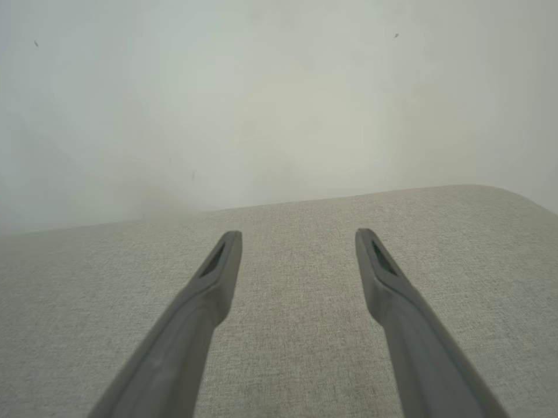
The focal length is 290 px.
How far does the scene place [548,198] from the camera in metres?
0.565

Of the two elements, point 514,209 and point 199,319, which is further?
point 514,209

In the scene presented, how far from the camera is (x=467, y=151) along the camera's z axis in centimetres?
53.5

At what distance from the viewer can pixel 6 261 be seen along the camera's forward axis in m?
0.332

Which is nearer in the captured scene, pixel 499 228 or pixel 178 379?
pixel 178 379

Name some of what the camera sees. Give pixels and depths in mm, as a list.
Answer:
- pale wall [286, 98]: 512 mm

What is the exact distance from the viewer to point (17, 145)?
1.826 ft

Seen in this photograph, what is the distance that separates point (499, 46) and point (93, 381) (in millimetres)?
692

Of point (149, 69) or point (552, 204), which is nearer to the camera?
point (149, 69)

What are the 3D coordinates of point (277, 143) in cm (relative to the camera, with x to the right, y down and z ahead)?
(-0.1, -12.2, 54.2)

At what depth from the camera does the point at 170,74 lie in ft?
1.651

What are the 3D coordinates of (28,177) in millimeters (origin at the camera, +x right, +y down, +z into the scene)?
(-472, -59, 580)

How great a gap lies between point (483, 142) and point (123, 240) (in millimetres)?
631

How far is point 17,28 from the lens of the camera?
0.482 metres

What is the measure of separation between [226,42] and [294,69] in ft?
0.376

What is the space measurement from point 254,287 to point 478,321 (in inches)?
6.57

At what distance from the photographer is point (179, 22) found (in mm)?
474

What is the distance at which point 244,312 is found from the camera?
0.212 metres
